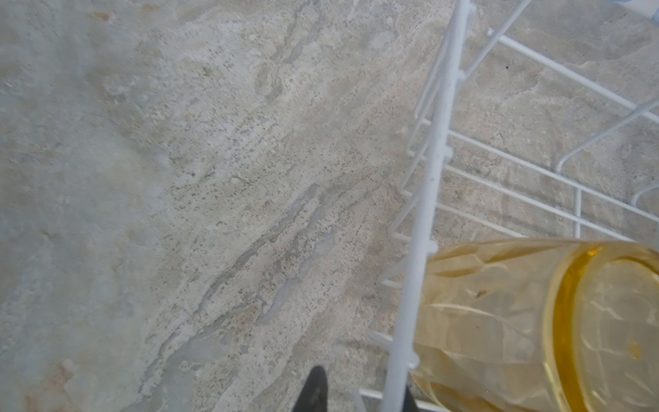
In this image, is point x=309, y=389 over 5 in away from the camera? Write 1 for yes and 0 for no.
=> 0
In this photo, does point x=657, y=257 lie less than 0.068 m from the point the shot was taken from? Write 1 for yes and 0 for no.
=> 0
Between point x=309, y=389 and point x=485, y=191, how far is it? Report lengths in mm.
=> I get 193 mm.
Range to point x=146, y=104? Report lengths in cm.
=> About 18.9 cm.
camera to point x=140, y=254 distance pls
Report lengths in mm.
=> It's 171 mm away.
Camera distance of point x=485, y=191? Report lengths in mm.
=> About 224 mm from the camera.
